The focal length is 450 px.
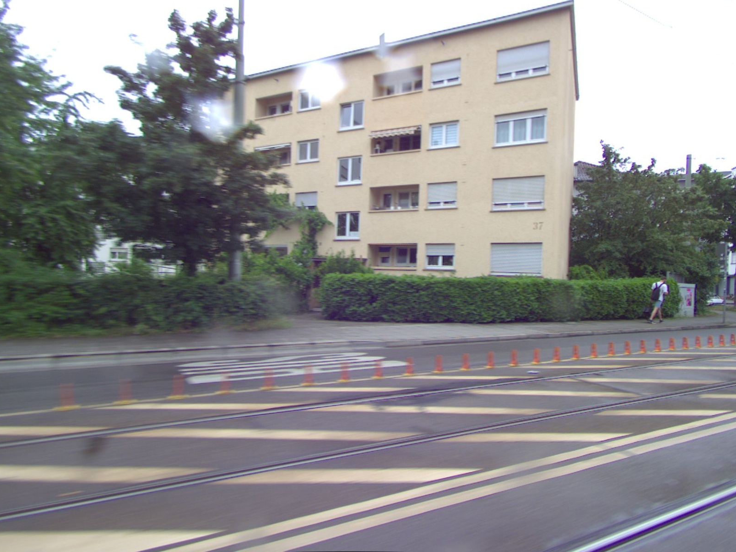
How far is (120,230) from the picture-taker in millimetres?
10600

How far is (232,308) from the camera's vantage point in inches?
479

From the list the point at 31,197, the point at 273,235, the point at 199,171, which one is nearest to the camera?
the point at 199,171

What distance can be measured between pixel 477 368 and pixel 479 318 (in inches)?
333

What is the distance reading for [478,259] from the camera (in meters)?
20.6

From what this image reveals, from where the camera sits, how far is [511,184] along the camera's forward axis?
20123 millimetres

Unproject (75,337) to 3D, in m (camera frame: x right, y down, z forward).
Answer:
(-6.50, 1.32, 9.83)

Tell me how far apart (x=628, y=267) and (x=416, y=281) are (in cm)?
1546

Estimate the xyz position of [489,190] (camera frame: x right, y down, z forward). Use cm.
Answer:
(540, -366, 2046)

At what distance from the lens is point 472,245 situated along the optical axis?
67.9 ft

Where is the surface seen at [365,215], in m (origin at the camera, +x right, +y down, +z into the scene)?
(-0.13, -2.91, 23.00)

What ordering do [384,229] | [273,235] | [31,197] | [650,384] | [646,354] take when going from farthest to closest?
[273,235] > [384,229] > [31,197] > [646,354] > [650,384]

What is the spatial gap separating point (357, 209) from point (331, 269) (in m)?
5.00

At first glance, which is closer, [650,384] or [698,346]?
[650,384]

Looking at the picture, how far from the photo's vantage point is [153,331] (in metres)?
10.9

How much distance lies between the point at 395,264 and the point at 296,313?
5.42 metres

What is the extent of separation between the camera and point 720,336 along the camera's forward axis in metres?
13.4

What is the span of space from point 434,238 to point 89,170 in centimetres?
1462

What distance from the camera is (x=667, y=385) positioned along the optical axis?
6921 mm

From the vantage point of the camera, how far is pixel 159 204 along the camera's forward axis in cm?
1046

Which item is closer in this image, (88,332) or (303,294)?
(88,332)

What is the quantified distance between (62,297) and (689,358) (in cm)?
1370

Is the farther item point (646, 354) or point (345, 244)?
point (345, 244)
